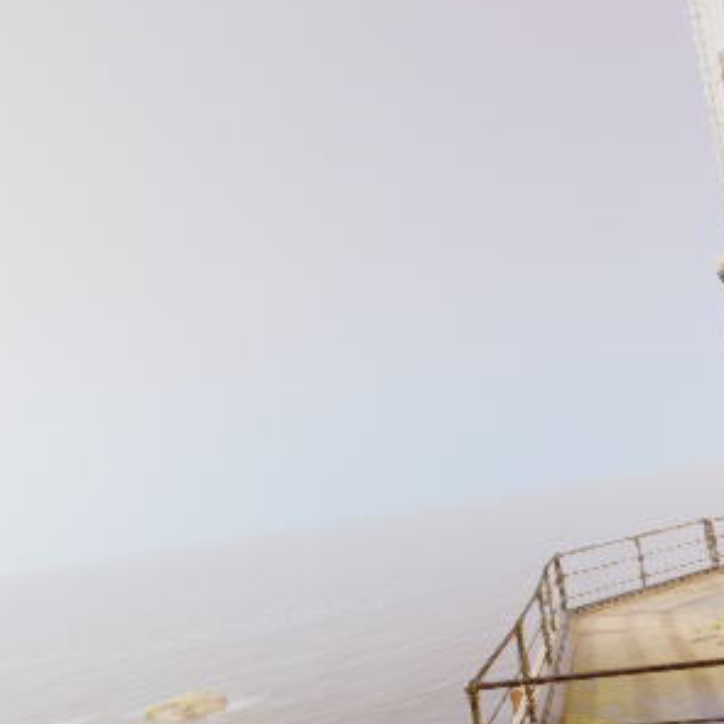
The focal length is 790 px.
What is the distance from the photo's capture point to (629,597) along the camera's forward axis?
1258 centimetres

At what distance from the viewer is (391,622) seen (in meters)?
72.8

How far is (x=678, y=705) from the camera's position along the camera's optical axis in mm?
6664

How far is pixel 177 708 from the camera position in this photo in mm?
45622

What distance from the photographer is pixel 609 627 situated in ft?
35.1

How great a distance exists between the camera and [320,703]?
4589 centimetres

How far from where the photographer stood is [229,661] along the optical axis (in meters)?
67.1

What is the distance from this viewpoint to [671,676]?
765 centimetres

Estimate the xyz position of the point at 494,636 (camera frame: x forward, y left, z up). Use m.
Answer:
(56.36, -10.19, -21.00)

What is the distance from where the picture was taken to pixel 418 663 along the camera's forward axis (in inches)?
2041
